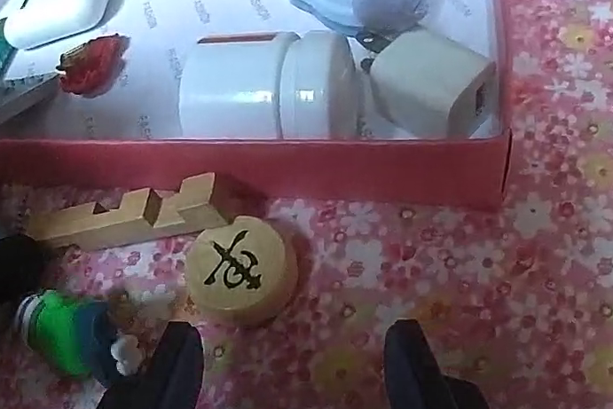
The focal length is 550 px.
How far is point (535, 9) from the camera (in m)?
0.191
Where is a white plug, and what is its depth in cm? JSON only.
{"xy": [429, 88], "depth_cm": 14.4}
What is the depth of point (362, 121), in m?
0.157
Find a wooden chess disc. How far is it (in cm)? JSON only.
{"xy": [242, 272], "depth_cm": 14.2}
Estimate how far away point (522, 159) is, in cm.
15.5
